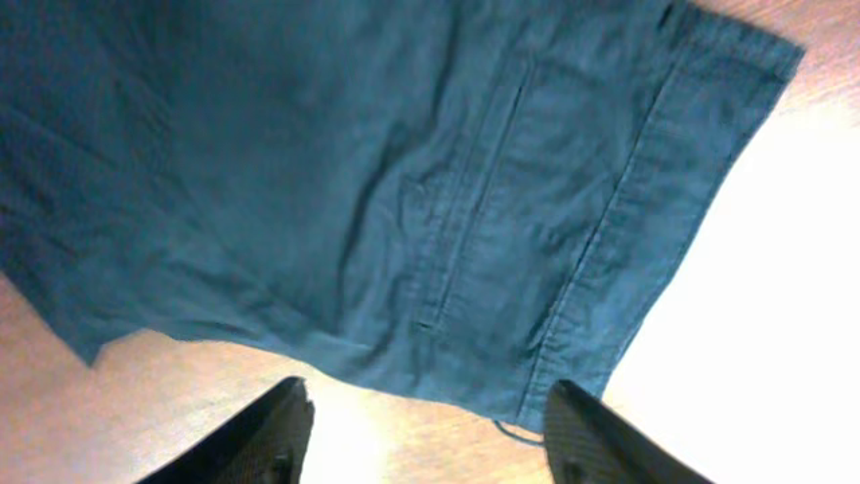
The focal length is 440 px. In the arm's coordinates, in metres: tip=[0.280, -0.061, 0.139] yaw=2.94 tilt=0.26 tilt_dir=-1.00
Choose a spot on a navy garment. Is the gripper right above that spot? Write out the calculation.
Navy garment: at (374, 187)
Going straight down, the gripper lands at: (477, 240)
Gap right in the picture ≈ -0.058 m
Gap up in the picture ≈ 0.027 m
Picture right, in the arm's axes = (cos(yaw), sin(yaw)) = (cos(2.94), sin(2.94)) = (-0.980, 0.200)
Picture up, in the arm's axes = (-sin(yaw), cos(yaw)) = (-0.200, -0.980)
Move = gap right × picture right + gap up × picture up = -0.058 × (-0.980, 0.200) + 0.027 × (-0.200, -0.980) = (0.051, -0.038) m
Target = tip + move = (0.280, -0.061) + (0.051, -0.038) = (0.331, -0.099) m
Distance to move = √(0.051² + (-0.038)²) = 0.064 m
Lined up (within 0.02 m)? 0.064 ≥ 0.02, so no
